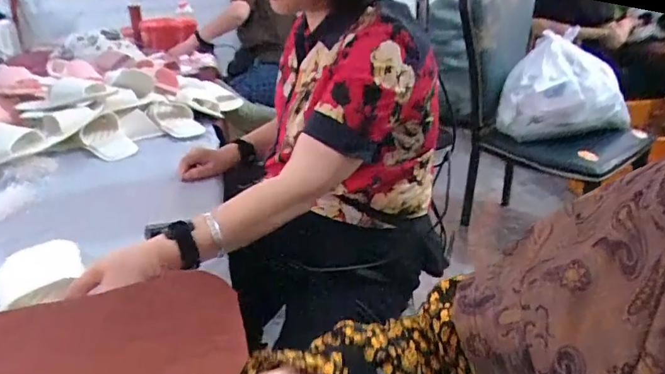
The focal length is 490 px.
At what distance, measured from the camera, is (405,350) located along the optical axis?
1.055 feet

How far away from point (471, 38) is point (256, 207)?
3.892ft

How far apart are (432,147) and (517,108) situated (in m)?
0.913

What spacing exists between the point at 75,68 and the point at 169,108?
16.05 inches

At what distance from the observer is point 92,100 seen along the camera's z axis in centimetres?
130.1

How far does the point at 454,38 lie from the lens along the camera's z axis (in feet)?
8.059

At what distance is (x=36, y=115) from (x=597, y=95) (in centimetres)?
171.7

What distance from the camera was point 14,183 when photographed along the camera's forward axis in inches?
38.29

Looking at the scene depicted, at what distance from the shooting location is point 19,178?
98.7 cm

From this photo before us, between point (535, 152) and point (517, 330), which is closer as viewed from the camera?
point (517, 330)

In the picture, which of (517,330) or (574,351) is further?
(517,330)

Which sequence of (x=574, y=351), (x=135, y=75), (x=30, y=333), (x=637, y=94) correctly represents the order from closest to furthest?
(x=574, y=351), (x=30, y=333), (x=135, y=75), (x=637, y=94)

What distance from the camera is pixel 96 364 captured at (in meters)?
0.488

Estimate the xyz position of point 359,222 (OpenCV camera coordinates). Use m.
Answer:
(0.048, 0.063, 0.858)

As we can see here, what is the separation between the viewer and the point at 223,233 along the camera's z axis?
2.105ft

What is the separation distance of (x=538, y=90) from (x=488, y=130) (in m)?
0.251

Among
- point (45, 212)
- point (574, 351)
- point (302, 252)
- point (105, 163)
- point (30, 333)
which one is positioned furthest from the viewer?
point (105, 163)

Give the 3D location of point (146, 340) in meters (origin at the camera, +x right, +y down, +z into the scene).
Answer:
(-0.189, 0.156, 0.494)

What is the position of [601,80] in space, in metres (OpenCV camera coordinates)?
(0.904, -0.358, 1.642)

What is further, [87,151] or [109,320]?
[87,151]

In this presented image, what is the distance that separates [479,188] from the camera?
242.7 centimetres

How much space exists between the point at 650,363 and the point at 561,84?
156.9cm

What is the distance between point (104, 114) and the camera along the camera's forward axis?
127.6cm
